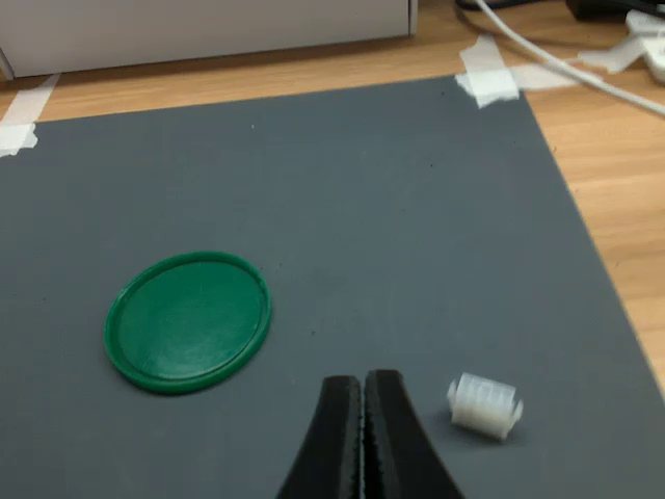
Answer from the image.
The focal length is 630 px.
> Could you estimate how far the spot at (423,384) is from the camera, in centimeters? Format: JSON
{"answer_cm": 28.9}
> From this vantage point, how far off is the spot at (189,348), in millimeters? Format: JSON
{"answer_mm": 314}
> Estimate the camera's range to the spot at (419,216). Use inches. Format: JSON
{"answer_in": 14.1}
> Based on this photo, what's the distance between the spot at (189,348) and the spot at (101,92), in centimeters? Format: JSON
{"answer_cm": 26.8}
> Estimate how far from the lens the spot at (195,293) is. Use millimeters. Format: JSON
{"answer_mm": 336}
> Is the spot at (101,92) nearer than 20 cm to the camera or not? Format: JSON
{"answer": false}
